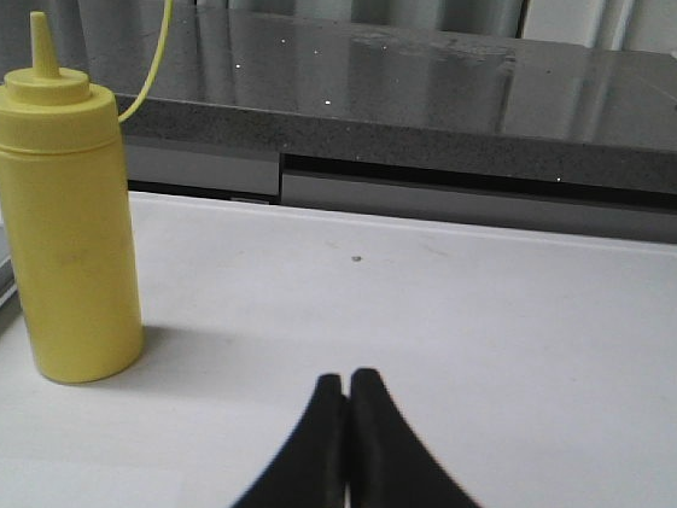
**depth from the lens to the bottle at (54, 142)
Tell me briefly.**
Somewhere near 28.2 cm.

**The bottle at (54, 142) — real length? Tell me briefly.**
Around 19.9 cm, longest side.

